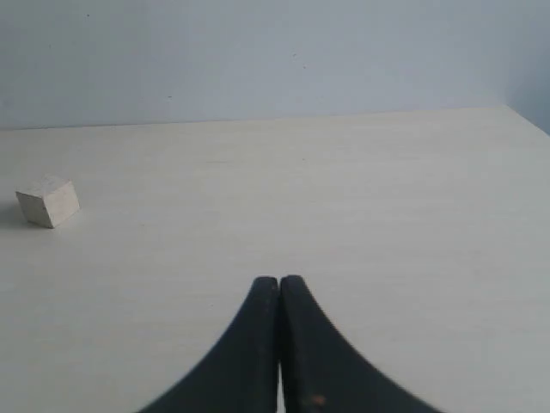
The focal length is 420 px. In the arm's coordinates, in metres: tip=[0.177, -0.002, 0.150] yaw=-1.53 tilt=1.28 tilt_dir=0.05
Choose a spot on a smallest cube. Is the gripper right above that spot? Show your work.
Smallest cube: pixel (48, 202)
Going straight down, the gripper lands: below the image
Error right in the image ≈ -0.230 m
Error up in the image ≈ 0.267 m
Image right, in the arm's axes = (cos(yaw), sin(yaw)) = (cos(-1.53), sin(-1.53)) = (0.041, -0.999)
Image up, in the arm's axes = (-sin(yaw), cos(yaw)) = (0.999, 0.041)
Move = error right × image right + error up × image up = -0.230 × (0.041, -0.999) + 0.267 × (0.999, 0.041) = (0.257, 0.241) m
Goal = tip + move = (0.177, -0.002) + (0.257, 0.241) = (0.434, 0.239) m
Distance to move = √(0.257² + 0.241²) = 0.352 m
Lined up (within 0.02 m)? 0.352 ≥ 0.02, so no
